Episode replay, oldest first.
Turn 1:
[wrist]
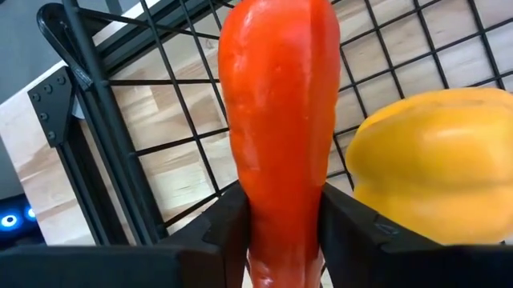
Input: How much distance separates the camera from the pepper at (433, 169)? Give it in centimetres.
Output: 11.4 cm
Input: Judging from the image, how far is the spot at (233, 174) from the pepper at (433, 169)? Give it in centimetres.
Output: 15.0 cm
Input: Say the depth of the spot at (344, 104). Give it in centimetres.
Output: 18.7 cm
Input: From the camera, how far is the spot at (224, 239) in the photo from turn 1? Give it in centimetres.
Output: 6.1 cm
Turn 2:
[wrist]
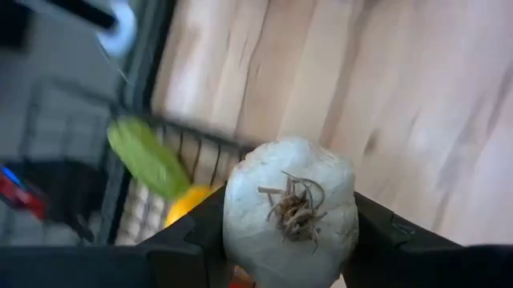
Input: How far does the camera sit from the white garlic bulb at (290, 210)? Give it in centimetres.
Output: 7.2 cm
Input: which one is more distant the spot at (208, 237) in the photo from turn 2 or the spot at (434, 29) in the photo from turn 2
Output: the spot at (434, 29) in the photo from turn 2
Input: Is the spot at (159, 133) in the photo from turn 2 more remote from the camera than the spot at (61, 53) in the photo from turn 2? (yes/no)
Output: no
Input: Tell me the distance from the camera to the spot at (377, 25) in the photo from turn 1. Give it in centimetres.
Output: 17.2 cm
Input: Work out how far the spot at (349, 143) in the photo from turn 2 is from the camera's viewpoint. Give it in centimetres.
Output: 25.2 cm
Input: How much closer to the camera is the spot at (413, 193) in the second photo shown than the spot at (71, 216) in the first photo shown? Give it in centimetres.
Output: 6.3 cm
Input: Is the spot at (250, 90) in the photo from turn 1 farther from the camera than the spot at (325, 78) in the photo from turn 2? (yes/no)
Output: no
